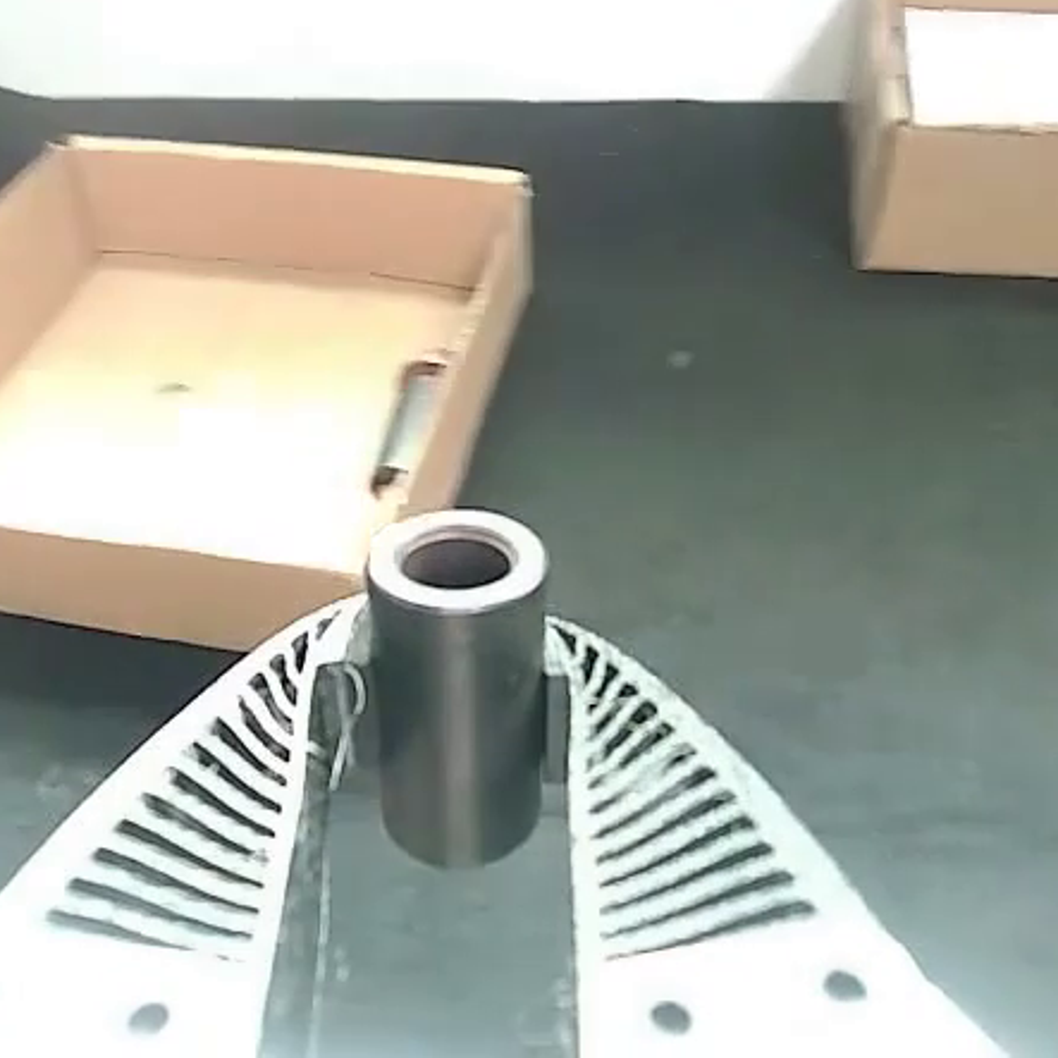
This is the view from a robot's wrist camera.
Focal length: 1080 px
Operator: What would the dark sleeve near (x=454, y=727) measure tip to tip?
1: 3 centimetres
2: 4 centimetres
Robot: 2
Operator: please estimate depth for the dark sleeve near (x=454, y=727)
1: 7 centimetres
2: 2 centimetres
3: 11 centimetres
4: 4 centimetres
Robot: 3
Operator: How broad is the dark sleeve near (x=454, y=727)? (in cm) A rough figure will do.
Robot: 2 centimetres.
